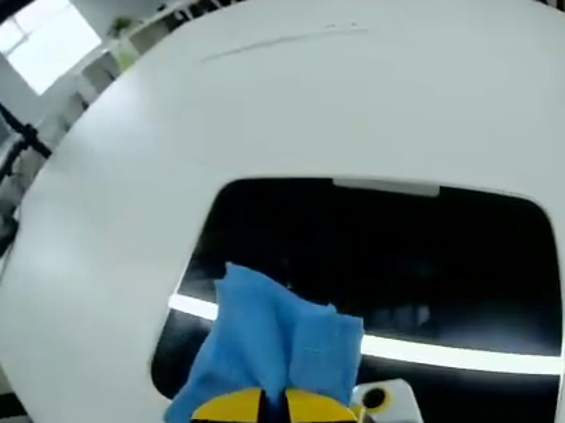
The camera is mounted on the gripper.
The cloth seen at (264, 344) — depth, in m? Depth: 0.110 m.
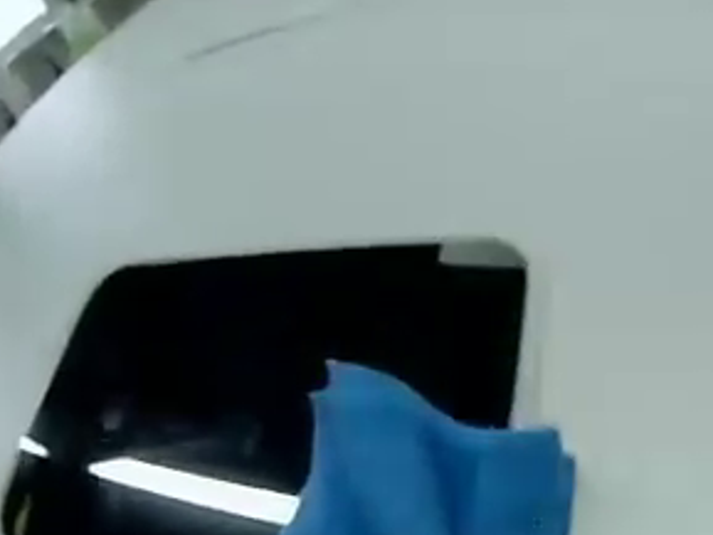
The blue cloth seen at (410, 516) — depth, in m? Depth: 0.107 m.
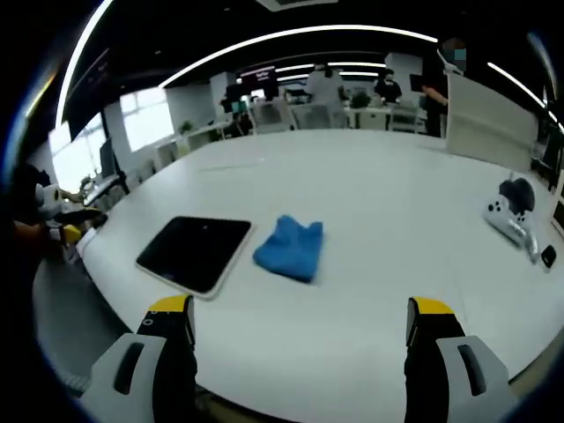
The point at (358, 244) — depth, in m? Depth: 0.259 m.
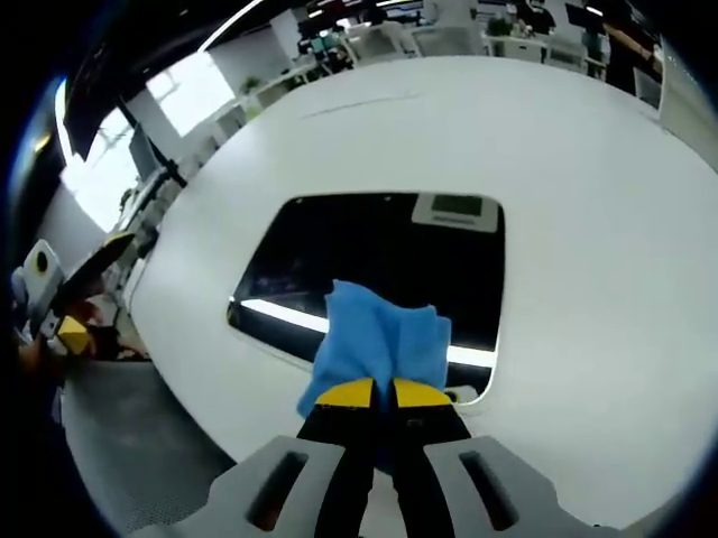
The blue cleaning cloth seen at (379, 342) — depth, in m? Depth: 0.116 m.
